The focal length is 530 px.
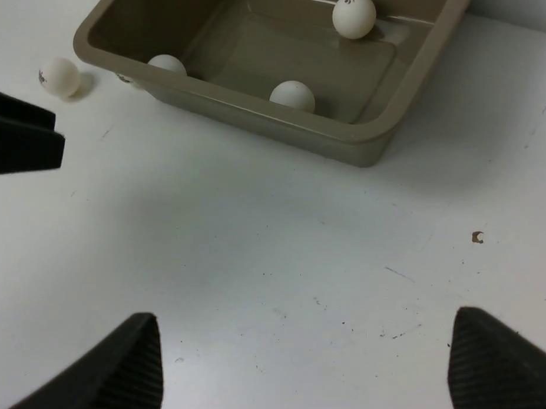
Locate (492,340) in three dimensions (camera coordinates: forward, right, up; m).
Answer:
(0.096, 0.040, -0.025)

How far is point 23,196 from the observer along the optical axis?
0.530 m

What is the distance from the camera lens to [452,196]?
419 millimetres

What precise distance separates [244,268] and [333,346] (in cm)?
9.7

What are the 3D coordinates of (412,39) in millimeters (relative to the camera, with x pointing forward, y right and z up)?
(503, 131, 155)

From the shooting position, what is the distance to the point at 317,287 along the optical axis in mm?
408

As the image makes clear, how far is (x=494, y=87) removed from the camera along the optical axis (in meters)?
0.462

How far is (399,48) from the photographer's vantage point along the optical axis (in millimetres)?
501

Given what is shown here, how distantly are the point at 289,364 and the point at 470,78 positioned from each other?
0.964ft

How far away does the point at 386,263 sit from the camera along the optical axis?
0.404 metres

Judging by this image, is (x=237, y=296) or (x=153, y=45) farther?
(x=153, y=45)

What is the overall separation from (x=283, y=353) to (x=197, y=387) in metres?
0.068

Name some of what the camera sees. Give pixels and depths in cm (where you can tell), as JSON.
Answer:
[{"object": "loose ball", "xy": [59, 76], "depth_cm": 55.7}, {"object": "corner ball", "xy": [166, 65]}, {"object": "mid ball", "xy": [292, 96], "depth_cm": 44.8}]

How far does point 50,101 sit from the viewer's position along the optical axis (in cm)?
59.3

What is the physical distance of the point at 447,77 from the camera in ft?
1.573

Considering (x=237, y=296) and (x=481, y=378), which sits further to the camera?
(x=237, y=296)

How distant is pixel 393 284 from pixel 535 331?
3.86 inches

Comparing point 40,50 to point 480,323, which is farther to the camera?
point 40,50
